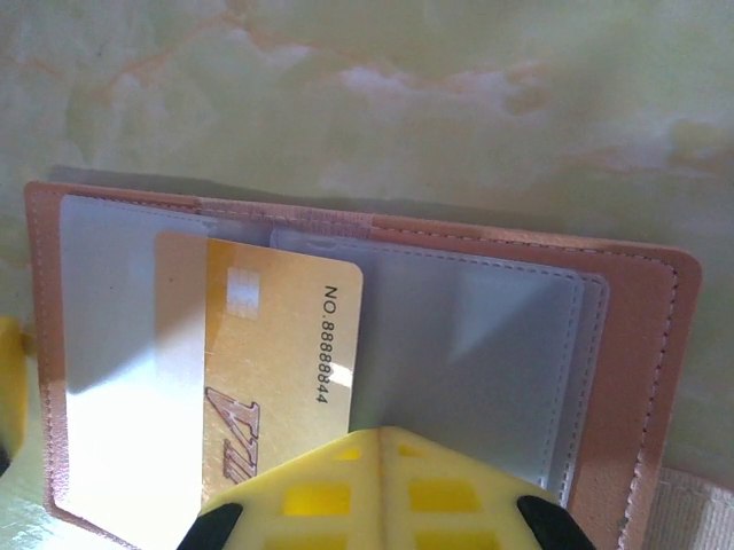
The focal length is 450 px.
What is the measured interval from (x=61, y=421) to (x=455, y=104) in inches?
5.69

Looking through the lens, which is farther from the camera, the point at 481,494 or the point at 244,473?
the point at 244,473

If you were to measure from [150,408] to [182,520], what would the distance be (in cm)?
3.3

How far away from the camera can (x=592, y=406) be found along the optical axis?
8.4cm

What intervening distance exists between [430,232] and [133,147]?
83 mm

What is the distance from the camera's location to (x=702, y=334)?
0.258 ft

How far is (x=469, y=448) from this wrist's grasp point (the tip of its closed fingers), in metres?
0.019

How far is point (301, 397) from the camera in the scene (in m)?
0.101

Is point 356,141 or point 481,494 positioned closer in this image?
point 481,494

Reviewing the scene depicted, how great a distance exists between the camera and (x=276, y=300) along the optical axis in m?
0.100

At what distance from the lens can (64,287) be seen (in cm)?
12.4

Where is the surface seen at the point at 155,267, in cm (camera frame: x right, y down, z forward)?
(-5.4, -0.2, 11.1)

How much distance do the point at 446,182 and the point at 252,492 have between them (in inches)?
2.58

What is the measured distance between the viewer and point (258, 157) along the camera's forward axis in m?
0.104

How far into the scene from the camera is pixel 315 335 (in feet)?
0.320

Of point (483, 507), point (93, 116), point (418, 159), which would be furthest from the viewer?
point (93, 116)

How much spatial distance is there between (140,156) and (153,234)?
0.023 metres

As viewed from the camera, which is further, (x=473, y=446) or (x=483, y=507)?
(x=473, y=446)

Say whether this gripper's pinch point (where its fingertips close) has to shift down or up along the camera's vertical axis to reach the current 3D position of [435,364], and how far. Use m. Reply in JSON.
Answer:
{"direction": "up", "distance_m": 0.018}

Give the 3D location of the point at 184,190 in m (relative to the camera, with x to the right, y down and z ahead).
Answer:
(-0.047, -0.022, 0.113)

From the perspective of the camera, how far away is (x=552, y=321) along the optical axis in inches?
3.33

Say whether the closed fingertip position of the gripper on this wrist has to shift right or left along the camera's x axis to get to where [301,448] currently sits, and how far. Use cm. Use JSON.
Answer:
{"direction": "left", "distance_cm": 1.8}

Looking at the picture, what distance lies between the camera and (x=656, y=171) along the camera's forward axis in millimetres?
78

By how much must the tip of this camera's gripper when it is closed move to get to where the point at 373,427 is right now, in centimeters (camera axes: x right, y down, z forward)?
(-0.1, -0.3, 0.6)

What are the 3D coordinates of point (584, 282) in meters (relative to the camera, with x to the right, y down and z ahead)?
(0.039, 0.001, 0.082)

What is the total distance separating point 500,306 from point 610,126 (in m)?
0.038

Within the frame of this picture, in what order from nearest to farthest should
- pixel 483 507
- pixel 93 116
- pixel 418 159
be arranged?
pixel 483 507 < pixel 418 159 < pixel 93 116
